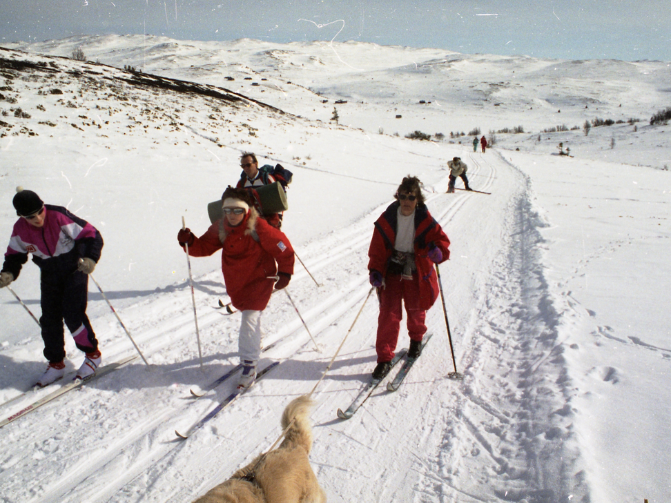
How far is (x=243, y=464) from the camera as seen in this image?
2.88 m

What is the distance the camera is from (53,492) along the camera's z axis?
259 cm

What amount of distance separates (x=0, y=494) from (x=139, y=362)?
1617 millimetres

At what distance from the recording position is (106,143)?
12.8 meters

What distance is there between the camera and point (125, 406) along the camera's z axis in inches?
135

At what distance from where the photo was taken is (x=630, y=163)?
22980 mm

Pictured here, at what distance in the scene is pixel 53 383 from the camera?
3663 millimetres

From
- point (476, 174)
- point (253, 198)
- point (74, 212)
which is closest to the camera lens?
point (253, 198)

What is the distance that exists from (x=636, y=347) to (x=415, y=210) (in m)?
2.53

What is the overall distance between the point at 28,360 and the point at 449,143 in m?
36.8

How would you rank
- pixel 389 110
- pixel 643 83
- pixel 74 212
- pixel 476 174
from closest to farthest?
pixel 74 212
pixel 476 174
pixel 389 110
pixel 643 83

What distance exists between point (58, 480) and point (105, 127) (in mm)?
15085

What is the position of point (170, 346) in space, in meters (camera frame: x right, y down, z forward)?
(-1.93, 1.11, 4.41)

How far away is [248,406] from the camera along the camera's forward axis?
3.45 metres

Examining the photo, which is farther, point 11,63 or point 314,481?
point 11,63

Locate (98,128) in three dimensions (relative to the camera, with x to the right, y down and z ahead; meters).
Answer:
(-8.93, -4.62, 14.12)

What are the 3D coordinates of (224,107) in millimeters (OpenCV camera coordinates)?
(-7521, -9646, 25577)

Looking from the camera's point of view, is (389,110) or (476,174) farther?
(389,110)

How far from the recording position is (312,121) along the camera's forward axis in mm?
32475

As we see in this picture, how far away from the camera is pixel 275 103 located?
47470mm

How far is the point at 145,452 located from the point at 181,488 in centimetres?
50

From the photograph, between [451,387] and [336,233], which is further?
[336,233]

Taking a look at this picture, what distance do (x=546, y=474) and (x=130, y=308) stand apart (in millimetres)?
4926
